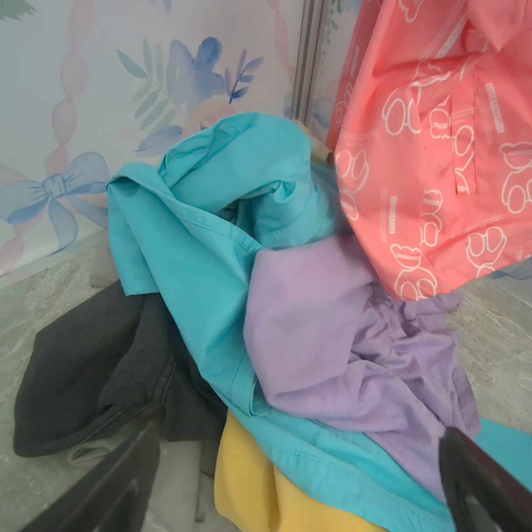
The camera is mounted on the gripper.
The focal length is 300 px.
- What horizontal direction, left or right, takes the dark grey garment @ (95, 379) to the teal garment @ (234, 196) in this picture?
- Right
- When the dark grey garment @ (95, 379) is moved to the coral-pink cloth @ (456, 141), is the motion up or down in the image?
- Up
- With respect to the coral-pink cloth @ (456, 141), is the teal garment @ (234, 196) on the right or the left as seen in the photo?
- Left
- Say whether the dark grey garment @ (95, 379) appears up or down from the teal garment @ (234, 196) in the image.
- Down
